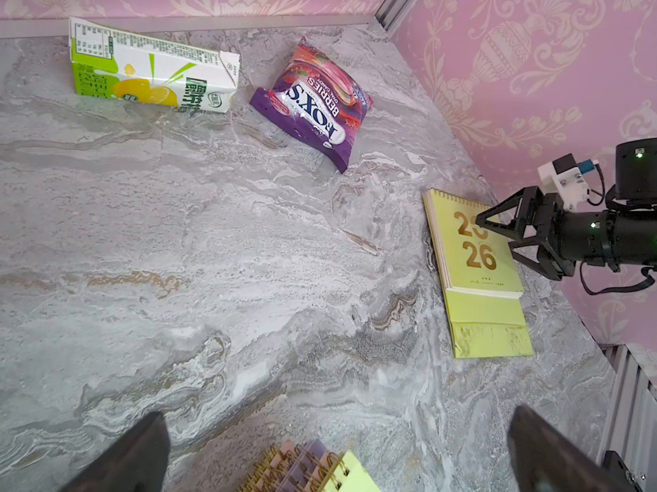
Using clock directions with 12 straight ahead, is the small green-white carton at (129, 67) nearer 9 o'clock or 3 o'clock for someone in front of the camera facing it?
A: 3 o'clock
B: 9 o'clock
A
If this photo were printed on thin paper and viewed from the front, which side would the small green-white carton at (129, 67) be on, right or left?
A: right
B: left
B
